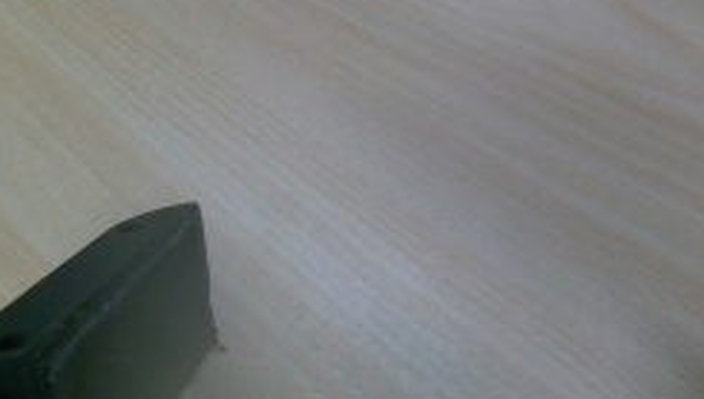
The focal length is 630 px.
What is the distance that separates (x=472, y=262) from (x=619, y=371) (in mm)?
35

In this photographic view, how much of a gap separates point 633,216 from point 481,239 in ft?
0.108

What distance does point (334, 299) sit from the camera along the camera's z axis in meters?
0.127

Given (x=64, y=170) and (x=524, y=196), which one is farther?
(x=64, y=170)

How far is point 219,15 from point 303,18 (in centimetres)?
2.3

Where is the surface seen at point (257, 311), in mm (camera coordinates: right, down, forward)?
(-18, 22, 128)

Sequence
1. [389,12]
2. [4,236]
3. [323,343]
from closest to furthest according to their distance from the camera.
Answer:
[323,343], [4,236], [389,12]

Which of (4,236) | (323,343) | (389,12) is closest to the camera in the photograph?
(323,343)

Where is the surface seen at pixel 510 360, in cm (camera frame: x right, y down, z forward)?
(3.0, 3.0, 11.5)

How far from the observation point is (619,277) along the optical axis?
12.0 cm

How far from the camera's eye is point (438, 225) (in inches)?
5.20

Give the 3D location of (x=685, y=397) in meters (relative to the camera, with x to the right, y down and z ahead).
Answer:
(0.060, 0.036, 0.106)

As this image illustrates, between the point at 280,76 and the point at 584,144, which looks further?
the point at 280,76

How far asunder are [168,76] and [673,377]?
0.137 meters

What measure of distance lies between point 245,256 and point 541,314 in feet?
0.203

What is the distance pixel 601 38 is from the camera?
154 mm

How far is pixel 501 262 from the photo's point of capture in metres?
0.125

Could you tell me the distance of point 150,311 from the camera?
78 millimetres

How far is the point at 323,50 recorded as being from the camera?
16.5 centimetres

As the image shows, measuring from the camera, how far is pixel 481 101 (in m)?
0.148

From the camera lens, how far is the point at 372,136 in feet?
0.483

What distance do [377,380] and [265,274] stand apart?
0.033 metres

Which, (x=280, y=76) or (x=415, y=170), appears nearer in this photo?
(x=415, y=170)
